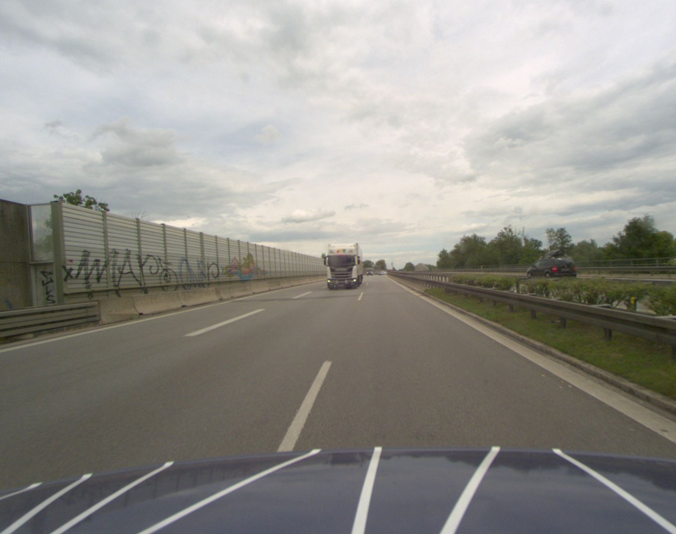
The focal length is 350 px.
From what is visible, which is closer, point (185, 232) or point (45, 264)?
point (45, 264)

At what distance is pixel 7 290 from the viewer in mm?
12488

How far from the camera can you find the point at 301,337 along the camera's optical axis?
9072mm

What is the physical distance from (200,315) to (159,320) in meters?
1.42

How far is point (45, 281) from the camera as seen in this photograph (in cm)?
1314

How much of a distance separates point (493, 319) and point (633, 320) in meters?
3.42

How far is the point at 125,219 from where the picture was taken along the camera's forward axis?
16.4 m

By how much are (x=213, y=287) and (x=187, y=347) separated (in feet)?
52.2

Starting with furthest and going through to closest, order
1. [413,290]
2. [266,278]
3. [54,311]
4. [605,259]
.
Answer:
[605,259], [266,278], [413,290], [54,311]

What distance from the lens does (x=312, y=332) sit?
9.66 meters

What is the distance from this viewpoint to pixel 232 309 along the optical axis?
682 inches

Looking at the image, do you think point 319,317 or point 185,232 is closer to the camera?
point 319,317

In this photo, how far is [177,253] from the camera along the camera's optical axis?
20.2m

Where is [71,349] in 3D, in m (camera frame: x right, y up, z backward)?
(-6.37, -2.01, -9.29)

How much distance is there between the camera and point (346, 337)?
8.68m

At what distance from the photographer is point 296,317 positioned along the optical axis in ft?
41.9

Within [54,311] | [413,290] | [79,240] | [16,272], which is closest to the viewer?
[54,311]

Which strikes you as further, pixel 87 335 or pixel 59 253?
pixel 59 253

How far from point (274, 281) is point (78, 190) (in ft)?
75.7

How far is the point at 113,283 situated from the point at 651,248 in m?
51.7

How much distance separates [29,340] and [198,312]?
6.49 meters

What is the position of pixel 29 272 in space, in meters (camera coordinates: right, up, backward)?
(-10.26, -0.22, -13.14)

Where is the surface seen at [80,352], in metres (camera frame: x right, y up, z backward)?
(-5.84, -1.99, -8.79)
